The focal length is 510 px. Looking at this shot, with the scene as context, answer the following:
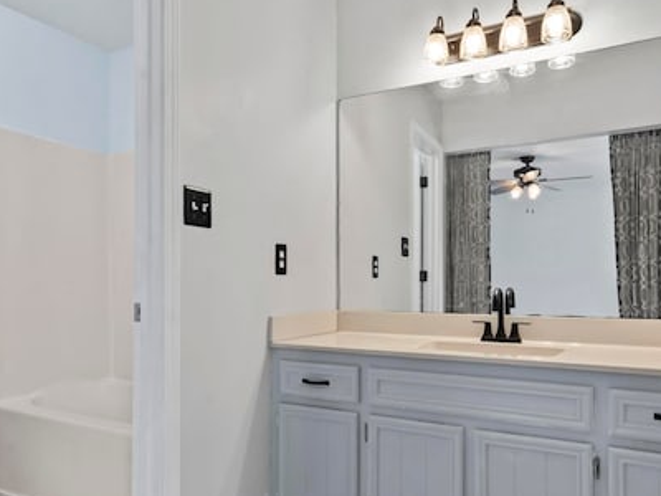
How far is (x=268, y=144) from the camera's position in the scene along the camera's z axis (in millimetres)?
2075

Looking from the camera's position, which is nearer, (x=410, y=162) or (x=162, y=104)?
(x=162, y=104)

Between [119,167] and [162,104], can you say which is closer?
[162,104]

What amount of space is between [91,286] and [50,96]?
115 centimetres

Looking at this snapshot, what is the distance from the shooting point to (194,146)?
5.60 feet

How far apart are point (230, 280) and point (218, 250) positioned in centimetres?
12

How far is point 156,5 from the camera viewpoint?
1612 millimetres

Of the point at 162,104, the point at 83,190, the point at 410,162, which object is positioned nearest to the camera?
the point at 162,104

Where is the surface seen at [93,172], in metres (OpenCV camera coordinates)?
(-1.50, -0.47, 3.32)

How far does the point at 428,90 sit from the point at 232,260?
121cm

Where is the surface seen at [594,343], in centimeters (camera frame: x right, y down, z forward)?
(103, 37, 194)

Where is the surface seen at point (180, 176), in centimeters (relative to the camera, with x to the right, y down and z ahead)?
(-47, -22, 164)

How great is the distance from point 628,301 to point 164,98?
1805 millimetres

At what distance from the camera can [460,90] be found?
2.30 meters

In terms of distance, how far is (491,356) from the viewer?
1.61 metres

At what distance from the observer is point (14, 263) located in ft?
9.28

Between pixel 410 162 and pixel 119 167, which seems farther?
pixel 119 167

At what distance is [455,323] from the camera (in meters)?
2.22

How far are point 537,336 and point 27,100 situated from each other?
296 centimetres

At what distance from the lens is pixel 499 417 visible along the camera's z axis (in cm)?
157

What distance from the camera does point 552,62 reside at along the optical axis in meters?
2.11

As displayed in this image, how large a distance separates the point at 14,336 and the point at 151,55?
199cm

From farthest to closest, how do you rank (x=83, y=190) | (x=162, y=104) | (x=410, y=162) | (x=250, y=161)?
(x=83, y=190) > (x=410, y=162) > (x=250, y=161) > (x=162, y=104)
